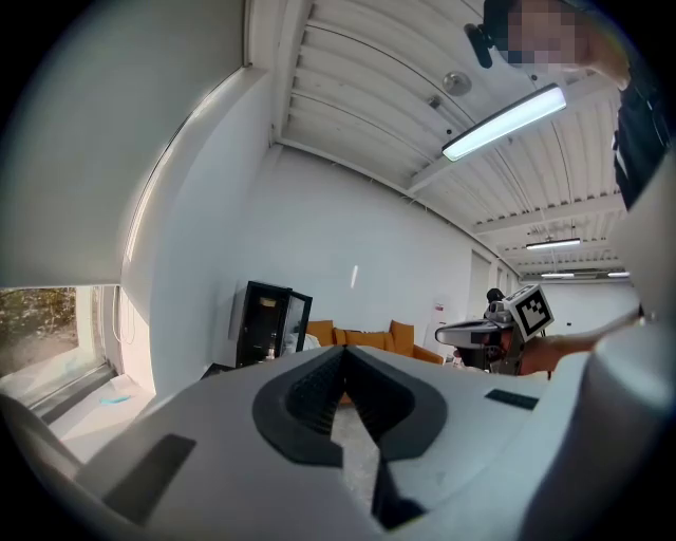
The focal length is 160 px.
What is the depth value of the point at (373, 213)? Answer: Approximately 2.08 meters
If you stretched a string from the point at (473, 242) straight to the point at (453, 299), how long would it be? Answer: Approximately 1.52 meters
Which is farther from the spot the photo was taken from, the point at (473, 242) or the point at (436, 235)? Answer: The point at (473, 242)
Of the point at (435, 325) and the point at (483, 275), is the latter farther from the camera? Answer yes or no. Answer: Yes
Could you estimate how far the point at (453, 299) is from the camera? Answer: Approximately 2.58 meters
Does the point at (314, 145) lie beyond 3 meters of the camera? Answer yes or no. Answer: No
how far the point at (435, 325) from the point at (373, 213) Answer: Approximately 1.95 meters
